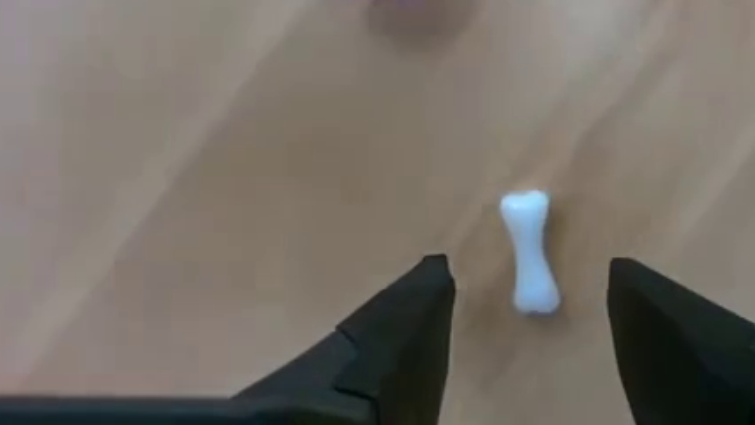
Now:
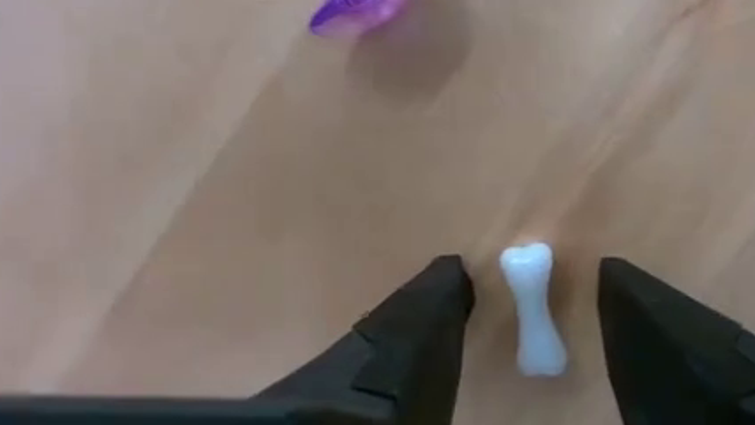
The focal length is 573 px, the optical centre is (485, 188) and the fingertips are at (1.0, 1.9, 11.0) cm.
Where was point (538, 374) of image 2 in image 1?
[533, 312]
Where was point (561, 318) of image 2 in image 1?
[552, 262]
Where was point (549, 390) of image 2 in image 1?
[543, 327]
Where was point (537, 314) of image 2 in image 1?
[533, 256]
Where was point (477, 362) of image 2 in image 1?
[476, 298]
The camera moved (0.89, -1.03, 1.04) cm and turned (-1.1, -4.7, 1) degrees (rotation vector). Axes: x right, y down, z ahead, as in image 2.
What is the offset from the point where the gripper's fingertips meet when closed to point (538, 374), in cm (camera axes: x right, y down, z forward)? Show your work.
In image 1: (533, 312)
Lens distortion: small
Without the rotation = (533, 312) rotated by (1.1, 4.7, -1) degrees = (583, 300)
Parallax in y = 300 - 374 = -74 px
Pixels from centre = 300 - 188 = 112 px
Depth = (focal length * move down - pixels from centre * move ahead) / parallax = (573 * (-1.03) - 112 * 1.04) / (-74) = (-590.19 - 116.48) / (-74) = -706.67 / (-74) = 9.5 cm
Right of the camera = (x - centre x) * depth / focal length = (538 - 485) * 9.5 / 573 = 0.9 cm
Down from the camera = (y - centre y) * depth / focal length = (374 - 188) * 9.5 / 573 = 3.1 cm
Offset = (right, down, depth) - fingertips = (0.9, 3.1, 9.5) - (1.0, 1.9, 11.0) = (-0.1, 1.2, -1.5) cm
If I closed now, would that point be between the fingertips? yes
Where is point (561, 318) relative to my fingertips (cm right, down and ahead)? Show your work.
In image 1: (552, 262)
Lens distortion: small
Without the rotation = (552, 262) rotated by (1.1, 4.7, -1) degrees = (601, 250)
Parallax in y = 250 - 318 = -68 px
Pixels from centre = 250 - 188 = 62 px
Depth = (focal length * move down - pixels from centre * move ahead) / parallax = (573 * (-1.03) - 62 * 1.04) / (-68) = (-590.19 - 64.48) / (-68) = -654.67 / (-68) = 9.6 cm
Right of the camera = (x - centre x) * depth / focal length = (561 - 485) * 9.6 / 573 = 1.3 cm
Down from the camera = (y - centre y) * depth / focal length = (318 - 188) * 9.6 / 573 = 2.2 cm
Offset = (right, down, depth) - fingertips = (1.3, 2.2, 9.6) - (1.0, 1.9, 11.0) = (0.3, 0.3, -1.4) cm
If I closed now, would that point be between the fingertips? yes
